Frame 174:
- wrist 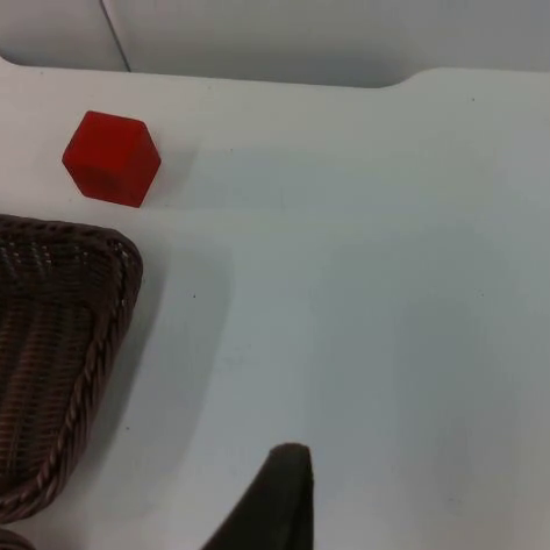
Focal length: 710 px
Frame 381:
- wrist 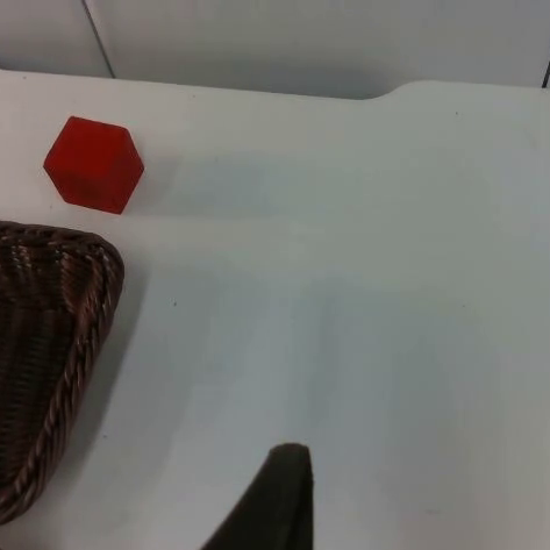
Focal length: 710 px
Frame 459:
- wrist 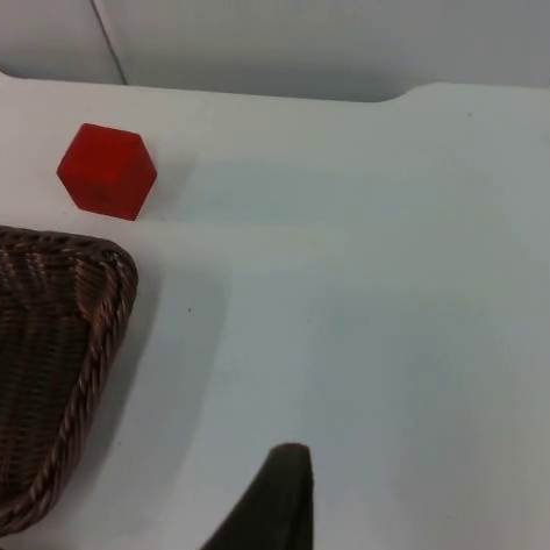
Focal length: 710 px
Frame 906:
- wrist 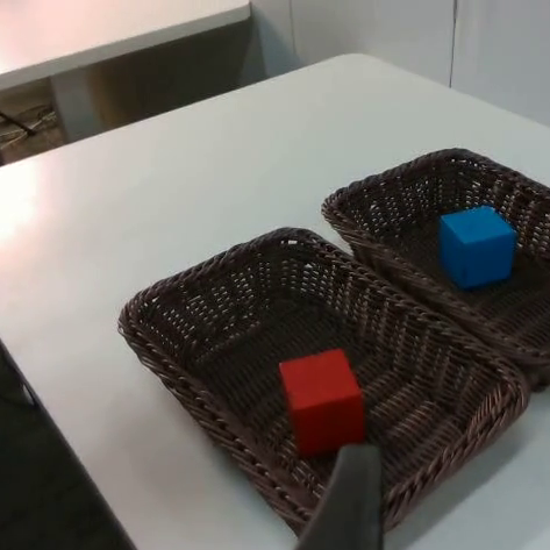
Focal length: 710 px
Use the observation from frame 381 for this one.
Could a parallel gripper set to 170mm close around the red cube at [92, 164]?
Yes.

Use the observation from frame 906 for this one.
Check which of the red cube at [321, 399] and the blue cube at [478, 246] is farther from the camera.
The blue cube is deeper.

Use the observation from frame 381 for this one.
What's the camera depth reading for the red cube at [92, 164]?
It's about 529mm away.

